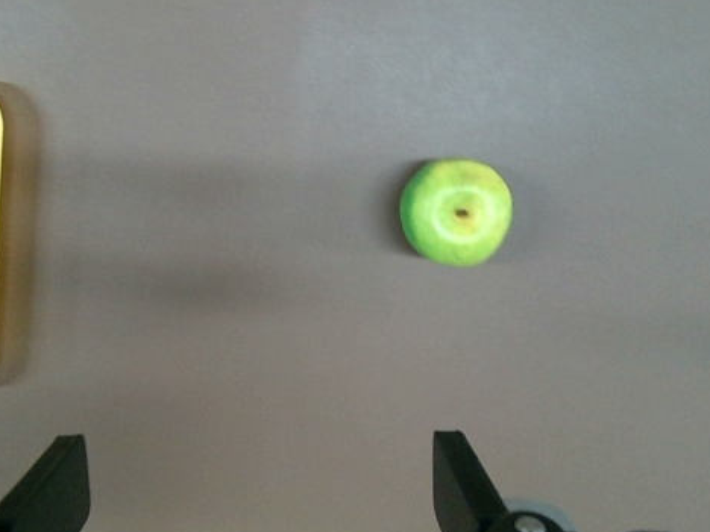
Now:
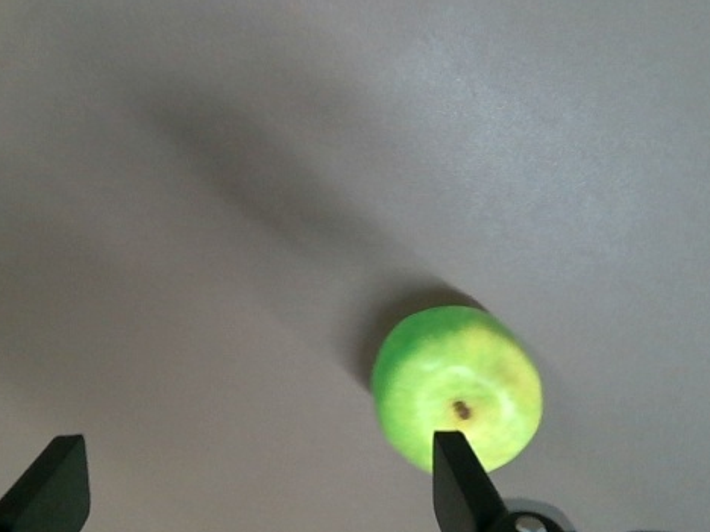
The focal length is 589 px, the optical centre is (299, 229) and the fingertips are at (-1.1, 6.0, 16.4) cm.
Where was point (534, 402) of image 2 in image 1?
[501, 184]
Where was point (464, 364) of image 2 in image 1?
[444, 185]
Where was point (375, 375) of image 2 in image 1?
[404, 230]
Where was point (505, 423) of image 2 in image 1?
[489, 204]
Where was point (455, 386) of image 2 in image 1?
[447, 201]
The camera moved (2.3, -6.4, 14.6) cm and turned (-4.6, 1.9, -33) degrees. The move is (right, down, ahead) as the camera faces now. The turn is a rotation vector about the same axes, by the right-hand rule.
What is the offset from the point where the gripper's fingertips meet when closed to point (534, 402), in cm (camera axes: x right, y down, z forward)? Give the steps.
Match in image 1: (501, 184)
Lens distortion: small
Corrected for the turn = (501, 184) rotated by (4.6, -1.9, 33) degrees = (486, 251)
Parallax in y = 251 - 402 = -151 px
Pixels from centre = 251 - 229 = 22 px
Depth = (focal length × move down - pixels from centre × move ahead) / parallax = (589 × (-6.4) - 22 × 14.6) / (-151) = (-3769.6 - 321.2) / (-151) = -4090.8 / (-151) = 27.1 cm
Right of the camera = (x - centre x) × depth / focal length = (534 - 299) × 27.1 / 589 = 10.8 cm
Down from the camera = (y - centre y) × depth / focal length = (402 - 229) × 27.1 / 589 = 8.0 cm
Offset = (right, down, depth) - fingertips = (10.8, 8.0, 27.1) - (-1.1, 6.0, 16.4) = (11.9, 2.0, 10.7) cm
Is that point where the fingertips would close? no
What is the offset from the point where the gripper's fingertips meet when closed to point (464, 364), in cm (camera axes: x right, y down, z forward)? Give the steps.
Match in image 1: (444, 185)
Lens distortion: small
Corrected for the turn = (444, 185) rotated by (4.6, -1.9, 33) degrees = (439, 221)
Parallax in y = 221 - 364 = -143 px
Pixels from centre = 221 - 229 = -8 px
Depth = (focal length × move down - pixels from centre × move ahead) / parallax = (589 × (-6.4) - (-8) × 14.6) / (-143) = (-3769.6 - (-116.8)) / (-143) = -3652.8 / (-143) = 25.5 cm
Right of the camera = (x - centre x) × depth / focal length = (464 - 299) × 25.5 / 589 = 7.1 cm
Down from the camera = (y - centre y) × depth / focal length = (364 - 229) × 25.5 / 589 = 5.8 cm
Offset = (right, down, depth) - fingertips = (7.1, 5.8, 25.5) - (-1.1, 6.0, 16.4) = (8.2, -0.2, 9.1) cm
Is that point where the fingertips would close? no
